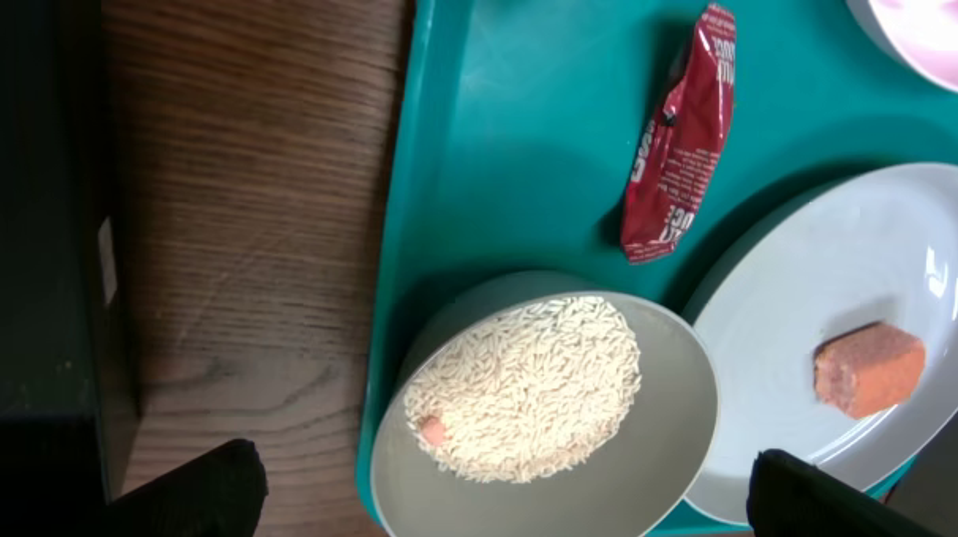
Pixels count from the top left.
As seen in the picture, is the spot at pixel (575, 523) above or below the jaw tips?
Below
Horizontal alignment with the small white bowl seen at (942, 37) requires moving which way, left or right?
Right
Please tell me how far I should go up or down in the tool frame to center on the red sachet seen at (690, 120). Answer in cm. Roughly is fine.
Up by 5 centimetres
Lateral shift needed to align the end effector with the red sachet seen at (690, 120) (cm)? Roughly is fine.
Right by 6 centimetres
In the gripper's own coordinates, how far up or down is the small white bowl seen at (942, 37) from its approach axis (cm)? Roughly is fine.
Up by 7 centimetres
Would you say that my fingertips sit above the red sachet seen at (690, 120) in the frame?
No
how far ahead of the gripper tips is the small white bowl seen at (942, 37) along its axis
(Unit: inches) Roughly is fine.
Approx. 5 inches
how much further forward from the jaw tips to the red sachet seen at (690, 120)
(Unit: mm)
Approx. 100 millimetres
